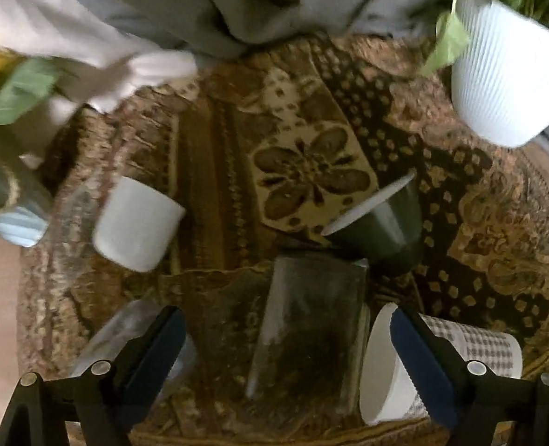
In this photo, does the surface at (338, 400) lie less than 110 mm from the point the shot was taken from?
No.
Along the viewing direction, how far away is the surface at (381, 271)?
Looks like 18.0 cm.
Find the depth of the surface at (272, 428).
It's 16.7 cm away.
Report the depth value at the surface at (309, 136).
I'd estimate 26.2 cm.
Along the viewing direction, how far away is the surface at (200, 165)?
Roughly 27.8 cm from the viewpoint.
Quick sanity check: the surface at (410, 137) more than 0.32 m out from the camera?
No.
